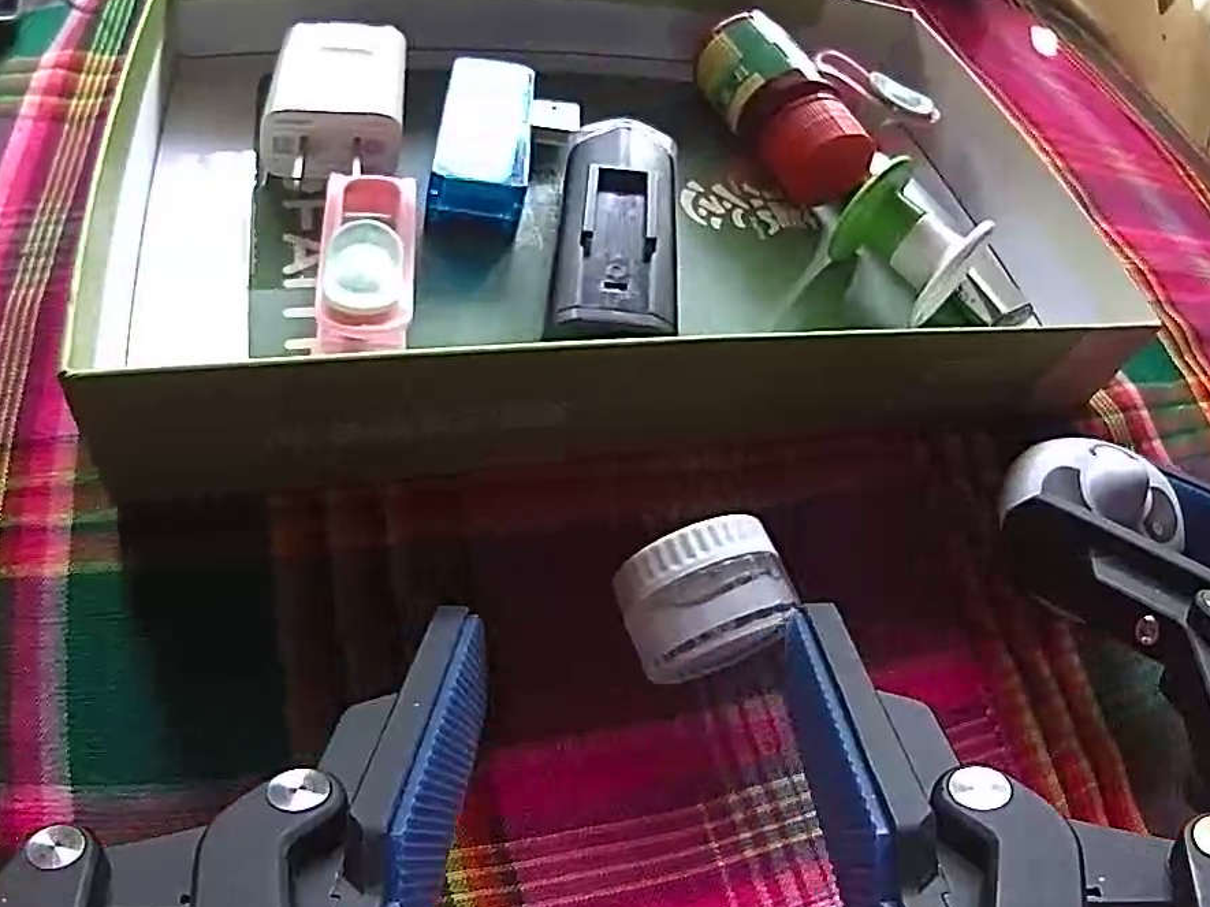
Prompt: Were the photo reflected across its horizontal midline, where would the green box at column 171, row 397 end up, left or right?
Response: Left.

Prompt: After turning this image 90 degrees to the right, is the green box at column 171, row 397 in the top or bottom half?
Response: Top.

